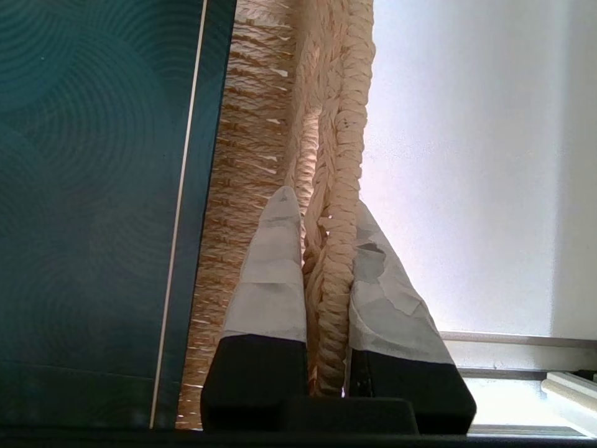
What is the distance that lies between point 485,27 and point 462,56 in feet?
0.095

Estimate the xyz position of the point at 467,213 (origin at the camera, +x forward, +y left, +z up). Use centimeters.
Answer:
(28.9, -11.9, 0.8)

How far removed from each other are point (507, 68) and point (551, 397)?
0.237 metres

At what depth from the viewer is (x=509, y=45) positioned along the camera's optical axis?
299 millimetres

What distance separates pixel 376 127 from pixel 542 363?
21.0cm

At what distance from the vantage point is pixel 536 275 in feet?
0.972

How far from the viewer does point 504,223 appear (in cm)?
29.4

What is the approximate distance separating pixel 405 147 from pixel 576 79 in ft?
0.465

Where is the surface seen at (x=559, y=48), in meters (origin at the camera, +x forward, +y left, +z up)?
(0.304, -0.193, 0.130)

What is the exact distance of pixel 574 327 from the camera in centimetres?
29.7

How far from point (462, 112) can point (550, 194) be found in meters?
0.089

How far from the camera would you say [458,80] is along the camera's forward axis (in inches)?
11.48

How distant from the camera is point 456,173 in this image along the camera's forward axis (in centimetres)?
28.9

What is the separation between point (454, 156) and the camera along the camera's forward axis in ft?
0.948

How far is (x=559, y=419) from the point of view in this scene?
293mm

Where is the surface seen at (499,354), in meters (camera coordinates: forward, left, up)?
(0.295, -0.145, -0.095)

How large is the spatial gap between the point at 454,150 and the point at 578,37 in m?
0.129

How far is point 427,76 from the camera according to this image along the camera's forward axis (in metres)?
0.287
